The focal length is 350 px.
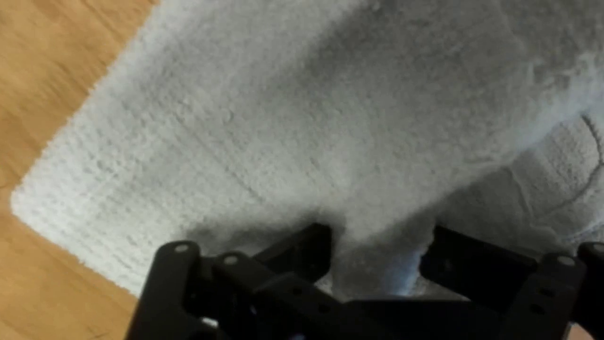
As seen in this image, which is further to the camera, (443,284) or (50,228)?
(50,228)

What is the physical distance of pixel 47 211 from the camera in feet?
0.48

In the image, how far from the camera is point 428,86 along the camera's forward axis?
0.371 feet

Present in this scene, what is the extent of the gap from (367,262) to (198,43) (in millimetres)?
101

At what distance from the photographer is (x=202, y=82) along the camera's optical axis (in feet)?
0.40

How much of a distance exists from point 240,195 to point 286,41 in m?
0.06

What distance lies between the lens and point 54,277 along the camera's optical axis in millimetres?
163

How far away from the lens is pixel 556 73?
11.0 centimetres

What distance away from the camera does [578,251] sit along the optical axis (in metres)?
0.12

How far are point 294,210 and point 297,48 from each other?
59mm

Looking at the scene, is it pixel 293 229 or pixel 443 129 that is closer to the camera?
pixel 443 129

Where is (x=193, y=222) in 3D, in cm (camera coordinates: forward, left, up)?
(13.8, 4.4, -2.0)

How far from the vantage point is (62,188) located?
0.14 meters

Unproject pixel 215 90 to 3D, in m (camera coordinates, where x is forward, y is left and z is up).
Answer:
(0.123, 0.031, 0.029)

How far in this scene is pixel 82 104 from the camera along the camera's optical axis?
0.436 feet

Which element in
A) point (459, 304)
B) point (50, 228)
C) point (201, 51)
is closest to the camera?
point (459, 304)

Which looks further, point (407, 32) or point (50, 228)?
point (50, 228)

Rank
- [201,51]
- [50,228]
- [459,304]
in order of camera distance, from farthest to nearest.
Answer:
[50,228], [201,51], [459,304]

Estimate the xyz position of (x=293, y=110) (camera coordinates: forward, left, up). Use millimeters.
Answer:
(124, 3, 22)

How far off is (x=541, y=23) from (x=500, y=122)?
3.4cm

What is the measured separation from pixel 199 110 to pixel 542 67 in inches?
4.50

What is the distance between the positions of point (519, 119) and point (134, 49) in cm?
13.2

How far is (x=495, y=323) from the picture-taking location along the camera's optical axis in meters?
0.07
